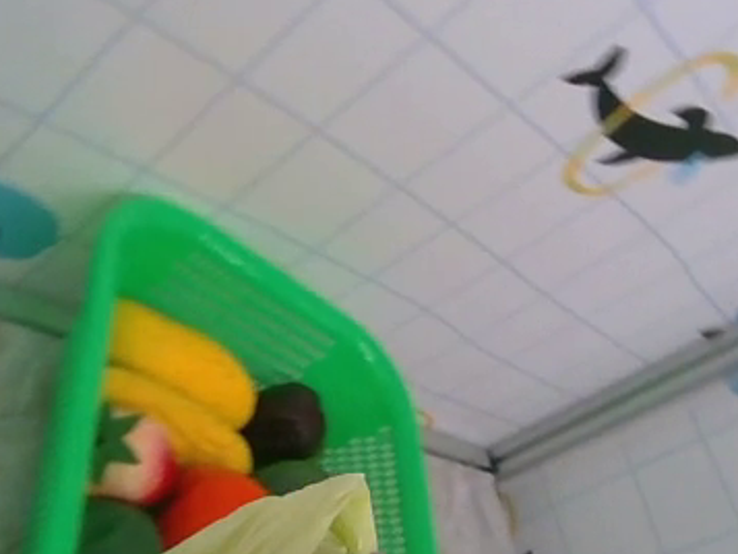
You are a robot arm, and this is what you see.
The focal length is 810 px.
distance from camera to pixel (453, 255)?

The depth is 607 mm.

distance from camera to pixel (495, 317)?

The depth is 693 mm.

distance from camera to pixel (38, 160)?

The depth is 443 mm.

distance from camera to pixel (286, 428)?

The depth is 541 mm.

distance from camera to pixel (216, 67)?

The depth is 423 mm.

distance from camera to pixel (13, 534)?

The depth is 401 mm.

